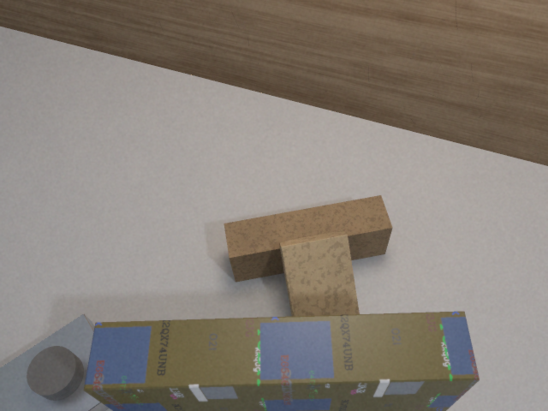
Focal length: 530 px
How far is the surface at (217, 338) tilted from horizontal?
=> Approximately 0 deg.
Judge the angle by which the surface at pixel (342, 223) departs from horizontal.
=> Approximately 0 deg.
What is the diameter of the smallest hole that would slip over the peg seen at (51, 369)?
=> Approximately 1.4 inches.
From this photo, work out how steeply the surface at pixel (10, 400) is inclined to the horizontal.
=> Approximately 0 deg.
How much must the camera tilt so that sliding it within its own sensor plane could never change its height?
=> Approximately 33 deg.
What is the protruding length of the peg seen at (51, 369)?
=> Approximately 0.7 inches.
